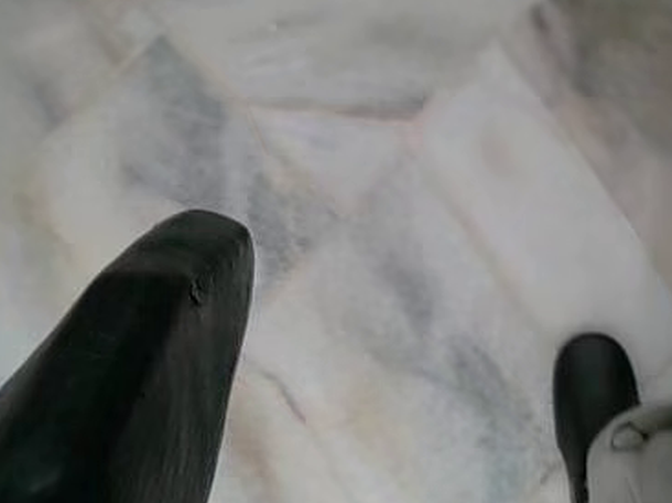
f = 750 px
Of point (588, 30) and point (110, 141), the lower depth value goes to point (588, 30).
